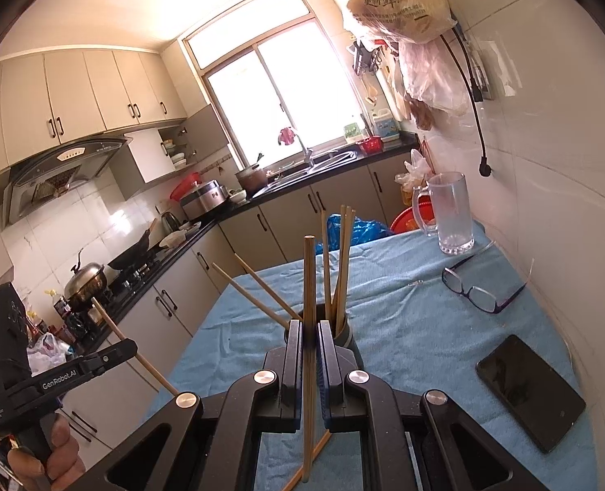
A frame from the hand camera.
From where the camera stands, is the point at column 505, row 155 or the point at column 141, row 152 closer?
the point at column 505, row 155
The point at column 162, row 71 is how far from the point at column 174, row 91?
1 foot
I'm trying to tell which is farther from the camera, the point at column 162, row 71 or the point at column 330, row 371.
the point at column 162, row 71
Compute the depth of the point at column 276, row 86 in camera coordinates.
6 feet
Tell me how far it is between the point at column 505, row 155 and the point at column 238, row 116.
7 feet
Looking at this photo, what's the depth of the point at column 174, row 91?
6 feet
What's the camera's distance to the point at column 238, row 116?
6 feet
Tell me how far it is between the point at column 141, row 152 and the point at column 276, row 86.
4 feet
